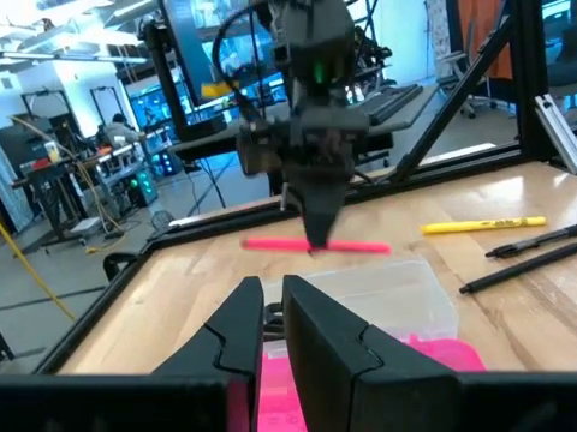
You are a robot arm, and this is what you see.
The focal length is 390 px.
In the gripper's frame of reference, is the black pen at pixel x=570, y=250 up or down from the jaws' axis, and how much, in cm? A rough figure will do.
Go 11 cm down.

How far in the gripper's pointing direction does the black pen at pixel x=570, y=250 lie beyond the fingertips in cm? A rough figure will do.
Approximately 27 cm.

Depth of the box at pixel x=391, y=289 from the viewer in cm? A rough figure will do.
It's roughly 42 cm from the lens.

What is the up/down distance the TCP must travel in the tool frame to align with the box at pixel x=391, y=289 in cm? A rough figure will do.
Nudge it 16 cm down.

